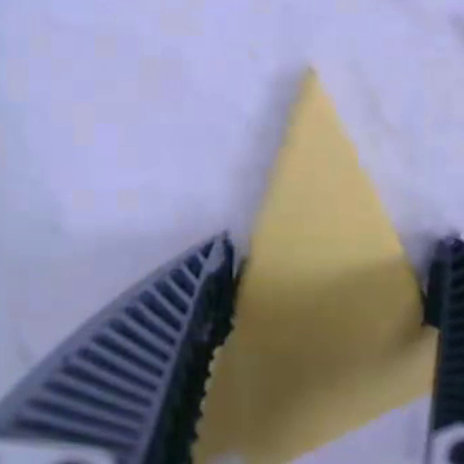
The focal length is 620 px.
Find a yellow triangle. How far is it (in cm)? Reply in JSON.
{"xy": [330, 350], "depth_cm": 12.3}
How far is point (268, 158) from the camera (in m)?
0.118
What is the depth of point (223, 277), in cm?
11.6
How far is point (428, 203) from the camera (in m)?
0.118
